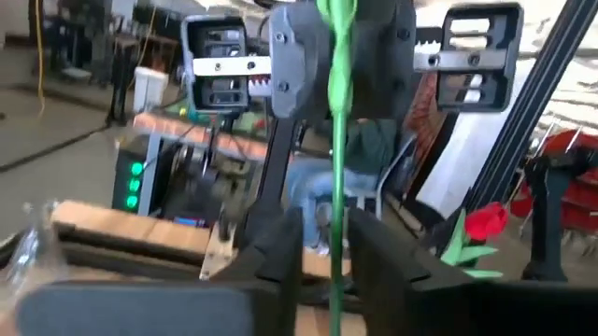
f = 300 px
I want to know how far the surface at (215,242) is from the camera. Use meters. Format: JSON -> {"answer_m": 0.63}
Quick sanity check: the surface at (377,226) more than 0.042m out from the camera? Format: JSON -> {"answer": true}
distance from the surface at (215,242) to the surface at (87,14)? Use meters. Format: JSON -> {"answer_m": 5.81}
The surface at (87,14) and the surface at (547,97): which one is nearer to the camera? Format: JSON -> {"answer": "surface at (547,97)"}
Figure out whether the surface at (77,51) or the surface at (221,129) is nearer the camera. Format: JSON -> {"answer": "surface at (221,129)"}
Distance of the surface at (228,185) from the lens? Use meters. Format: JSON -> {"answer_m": 2.69}
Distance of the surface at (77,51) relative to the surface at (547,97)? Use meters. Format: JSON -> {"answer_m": 6.19}
